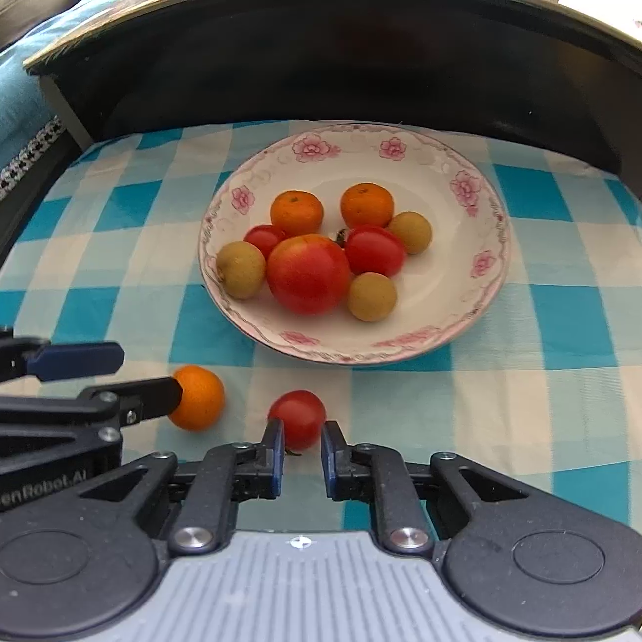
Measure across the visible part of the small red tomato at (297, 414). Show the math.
Actual size ≈ 2.6 cm
Opposite edges: (285, 393), (315, 444)
Size in pixels = √((315 − 285)² + (444 − 393)²) = 59 px
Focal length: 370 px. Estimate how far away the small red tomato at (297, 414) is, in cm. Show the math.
Depth = focal length × actual size ÷ size in pixels = 370 × 2.6 ÷ 59 = 16.3 cm
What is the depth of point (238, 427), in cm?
19.6
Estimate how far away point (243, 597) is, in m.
0.044
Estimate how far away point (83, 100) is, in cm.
28.0
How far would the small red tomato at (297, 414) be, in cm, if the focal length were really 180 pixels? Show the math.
Depth = focal length × actual size ÷ size in pixels = 180 × 2.6 ÷ 59 = 7.9 cm
